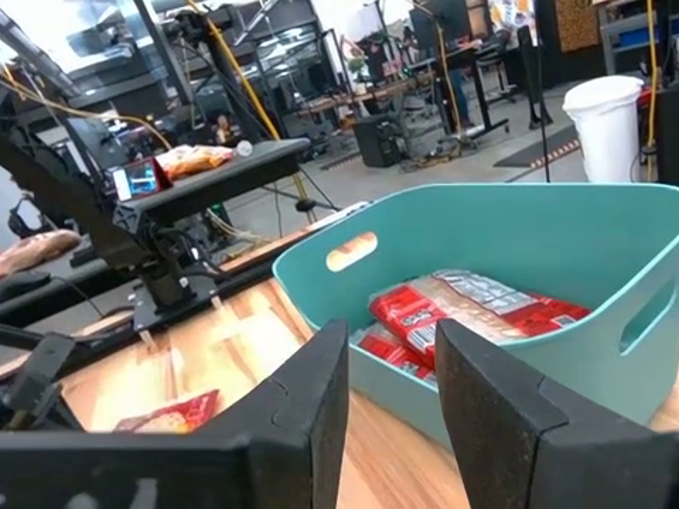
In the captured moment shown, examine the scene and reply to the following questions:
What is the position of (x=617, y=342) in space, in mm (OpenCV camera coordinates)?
(128, 41, 206)

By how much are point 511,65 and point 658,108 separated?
289.0cm

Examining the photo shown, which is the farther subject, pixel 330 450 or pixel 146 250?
pixel 146 250

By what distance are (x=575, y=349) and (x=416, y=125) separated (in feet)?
13.70

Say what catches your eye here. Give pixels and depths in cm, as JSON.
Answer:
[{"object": "tub", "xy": [569, 241], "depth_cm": 33.9}]

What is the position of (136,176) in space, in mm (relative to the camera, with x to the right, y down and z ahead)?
(-427, -166, 984)

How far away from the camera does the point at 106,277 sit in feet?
2.96

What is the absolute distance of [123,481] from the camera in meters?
0.04

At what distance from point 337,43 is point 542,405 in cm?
463.9

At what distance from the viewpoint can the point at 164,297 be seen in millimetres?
672

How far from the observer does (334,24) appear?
425.9 centimetres

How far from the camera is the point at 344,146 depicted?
16.237 feet

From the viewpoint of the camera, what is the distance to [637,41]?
3.28 meters

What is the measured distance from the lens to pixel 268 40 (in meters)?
4.21

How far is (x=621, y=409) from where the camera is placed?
0.22m

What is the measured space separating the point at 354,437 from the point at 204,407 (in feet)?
0.58

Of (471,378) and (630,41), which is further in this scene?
(630,41)

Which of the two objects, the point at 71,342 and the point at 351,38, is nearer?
the point at 71,342
